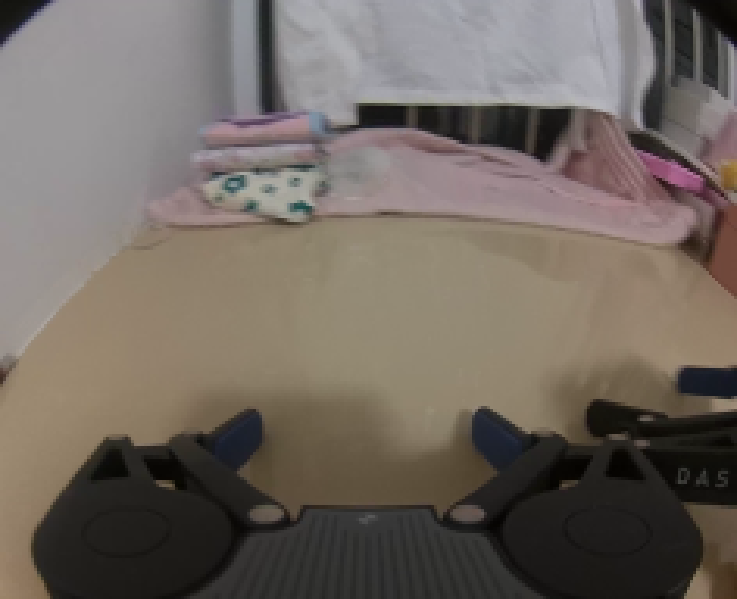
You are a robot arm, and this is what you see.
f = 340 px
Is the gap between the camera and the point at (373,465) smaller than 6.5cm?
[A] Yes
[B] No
[B]
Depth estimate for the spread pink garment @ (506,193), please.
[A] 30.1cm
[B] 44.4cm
[B]
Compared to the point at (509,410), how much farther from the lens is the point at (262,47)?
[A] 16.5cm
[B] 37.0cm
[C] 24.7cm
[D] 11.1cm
[B]
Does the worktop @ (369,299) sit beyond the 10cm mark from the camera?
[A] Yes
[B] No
[A]
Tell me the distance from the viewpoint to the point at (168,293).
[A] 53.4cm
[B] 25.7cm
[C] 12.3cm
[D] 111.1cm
[B]
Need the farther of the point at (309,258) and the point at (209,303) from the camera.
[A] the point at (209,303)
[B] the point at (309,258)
[B]
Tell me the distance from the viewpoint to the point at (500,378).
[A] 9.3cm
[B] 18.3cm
[B]
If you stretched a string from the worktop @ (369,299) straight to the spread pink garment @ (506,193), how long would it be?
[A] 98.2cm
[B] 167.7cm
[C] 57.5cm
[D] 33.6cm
[D]
